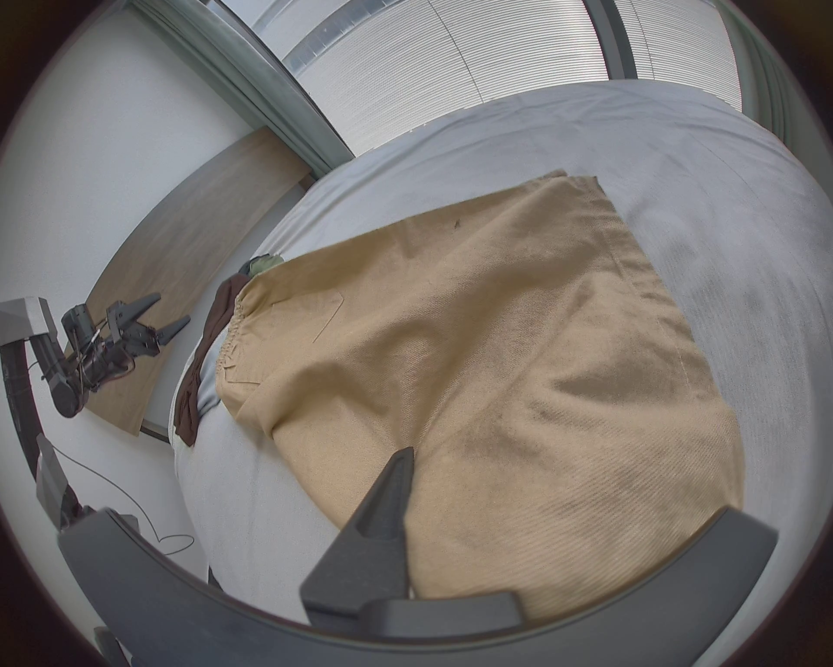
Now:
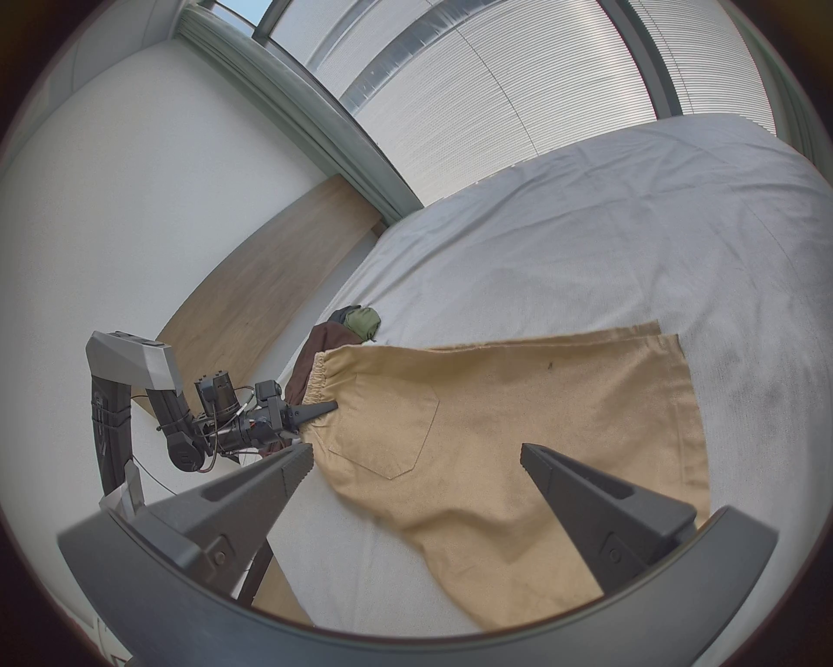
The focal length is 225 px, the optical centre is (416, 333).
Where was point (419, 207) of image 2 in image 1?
[350, 159]
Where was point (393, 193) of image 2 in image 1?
[322, 144]
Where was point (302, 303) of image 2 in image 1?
[220, 264]
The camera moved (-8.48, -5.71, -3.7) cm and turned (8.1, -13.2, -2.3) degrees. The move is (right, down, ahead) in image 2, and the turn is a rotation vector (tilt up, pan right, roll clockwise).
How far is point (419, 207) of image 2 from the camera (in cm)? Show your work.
In image 1: (350, 159)
Lens distortion: too large to triangulate
Depth by eye: about 120.0 cm
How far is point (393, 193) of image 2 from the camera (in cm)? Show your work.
In image 1: (322, 144)
Lens distortion: too large to triangulate
Depth by eye: about 115.2 cm
